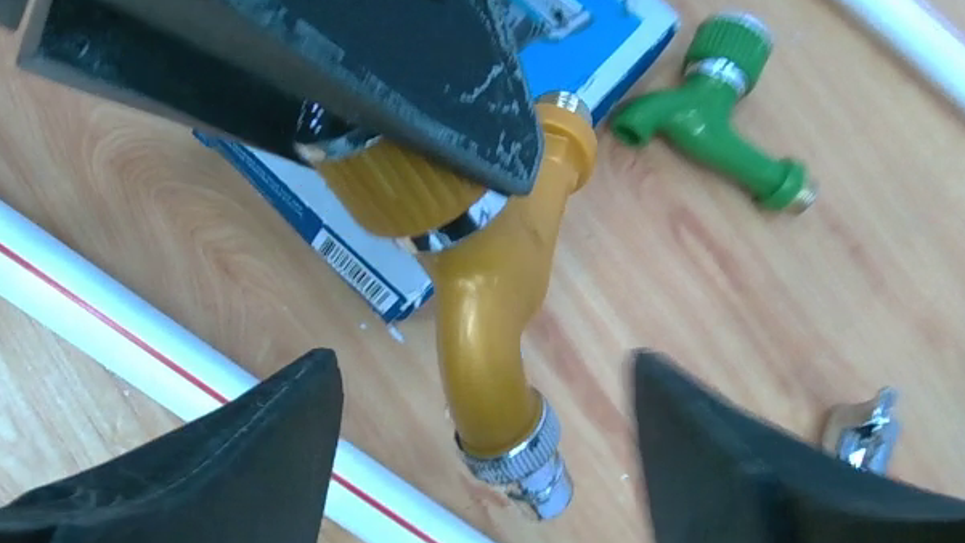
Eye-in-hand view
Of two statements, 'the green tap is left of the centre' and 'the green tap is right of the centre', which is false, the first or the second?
the first
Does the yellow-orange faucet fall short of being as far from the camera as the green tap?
yes
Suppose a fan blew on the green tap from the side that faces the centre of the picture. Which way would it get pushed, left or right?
right
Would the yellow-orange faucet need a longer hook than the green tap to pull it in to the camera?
no
